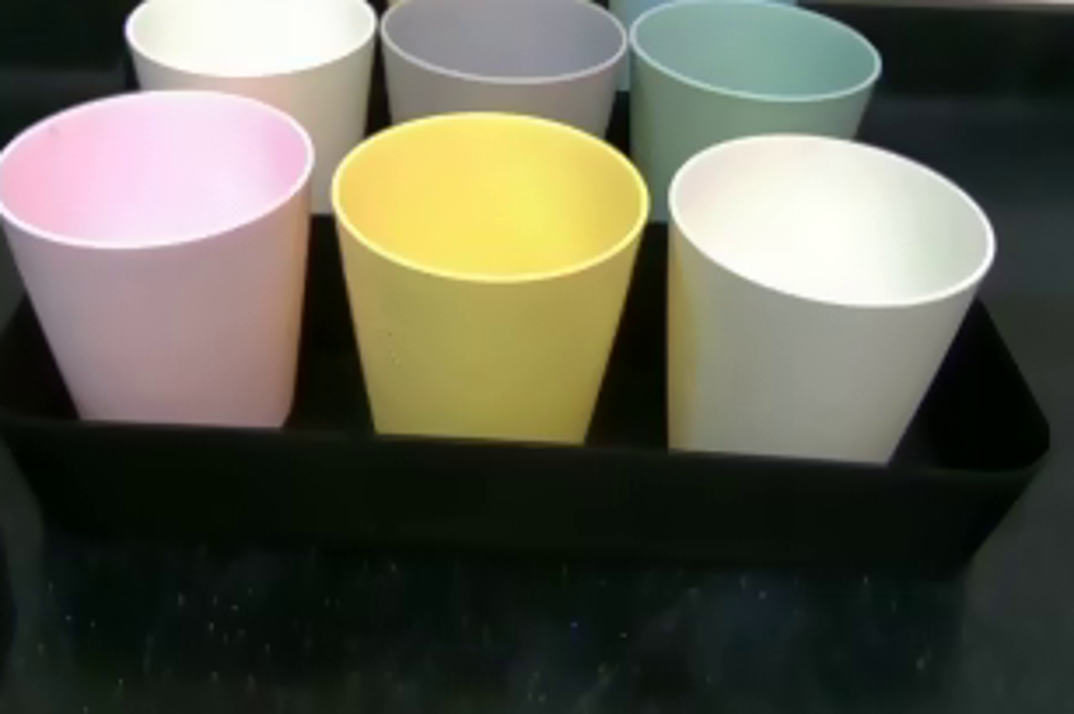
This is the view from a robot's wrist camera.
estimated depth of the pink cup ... 24.7 cm
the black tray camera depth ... 30.5 cm
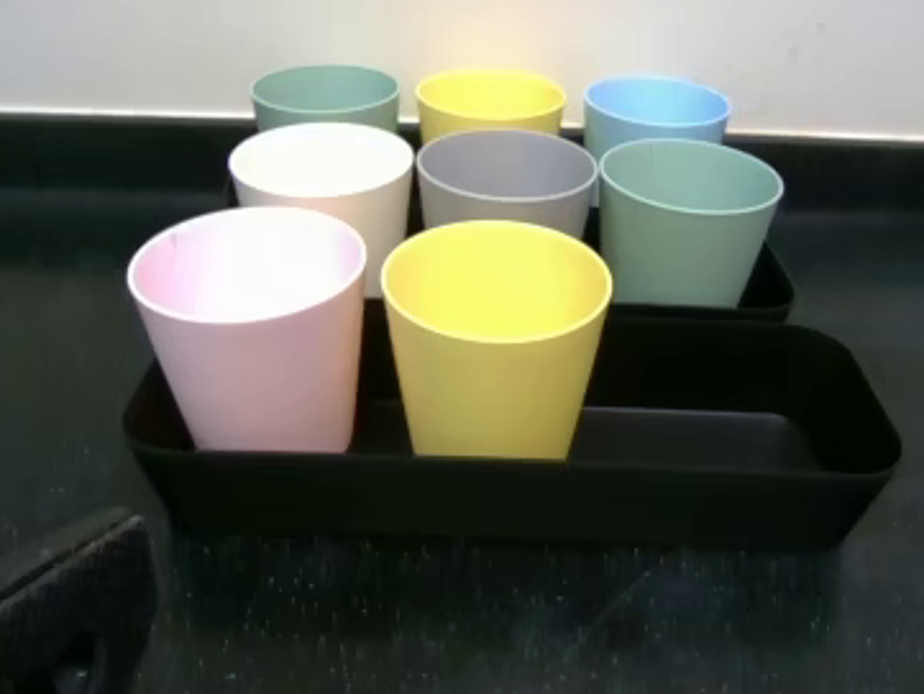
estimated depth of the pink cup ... 24.8 cm
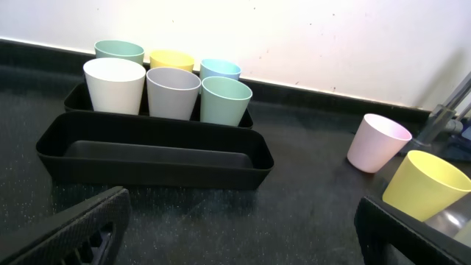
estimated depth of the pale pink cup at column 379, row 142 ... 37.5 cm
